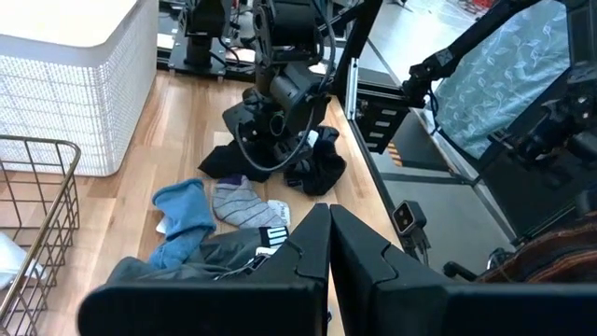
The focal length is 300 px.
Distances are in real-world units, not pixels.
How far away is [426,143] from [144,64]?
2.407 metres

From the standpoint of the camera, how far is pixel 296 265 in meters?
0.063

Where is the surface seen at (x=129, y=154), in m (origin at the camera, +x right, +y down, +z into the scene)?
(-0.287, -0.027, 0.503)

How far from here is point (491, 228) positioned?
1.967 meters

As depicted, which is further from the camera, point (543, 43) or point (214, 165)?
point (543, 43)

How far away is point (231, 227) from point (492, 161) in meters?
2.275

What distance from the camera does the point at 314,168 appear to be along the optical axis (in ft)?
1.777

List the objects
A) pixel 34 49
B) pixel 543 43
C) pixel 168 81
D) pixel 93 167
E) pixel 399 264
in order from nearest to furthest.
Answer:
pixel 399 264 → pixel 34 49 → pixel 93 167 → pixel 168 81 → pixel 543 43

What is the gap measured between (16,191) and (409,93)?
35.01 inches

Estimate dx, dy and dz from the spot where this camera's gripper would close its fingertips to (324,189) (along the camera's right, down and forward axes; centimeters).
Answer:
(3.2, 1.5, 43.1)

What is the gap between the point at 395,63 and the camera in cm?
309.4

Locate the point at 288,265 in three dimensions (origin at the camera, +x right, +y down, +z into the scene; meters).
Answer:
(-0.003, 0.020, 0.063)

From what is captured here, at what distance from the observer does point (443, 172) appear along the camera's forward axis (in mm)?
2285

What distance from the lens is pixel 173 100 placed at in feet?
2.089

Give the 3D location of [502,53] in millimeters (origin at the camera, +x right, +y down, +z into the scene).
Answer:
(1389, -806, 2059)

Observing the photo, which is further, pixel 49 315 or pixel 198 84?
pixel 198 84

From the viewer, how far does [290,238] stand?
77 millimetres

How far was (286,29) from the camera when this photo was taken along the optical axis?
0.377m

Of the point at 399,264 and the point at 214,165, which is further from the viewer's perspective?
the point at 214,165

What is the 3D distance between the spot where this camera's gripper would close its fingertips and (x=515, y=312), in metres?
0.076

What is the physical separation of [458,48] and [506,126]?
160.7 cm

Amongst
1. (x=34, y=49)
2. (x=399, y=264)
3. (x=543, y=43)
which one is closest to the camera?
(x=399, y=264)

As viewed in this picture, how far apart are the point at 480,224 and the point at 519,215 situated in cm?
27.7

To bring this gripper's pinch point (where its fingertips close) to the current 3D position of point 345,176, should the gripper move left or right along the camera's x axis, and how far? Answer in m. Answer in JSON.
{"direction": "right", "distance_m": 0.080}

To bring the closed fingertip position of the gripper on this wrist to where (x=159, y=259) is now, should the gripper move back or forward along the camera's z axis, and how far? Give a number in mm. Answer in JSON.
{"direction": "forward", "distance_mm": 256}

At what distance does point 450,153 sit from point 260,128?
2.385m

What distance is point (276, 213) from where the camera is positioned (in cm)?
46.3
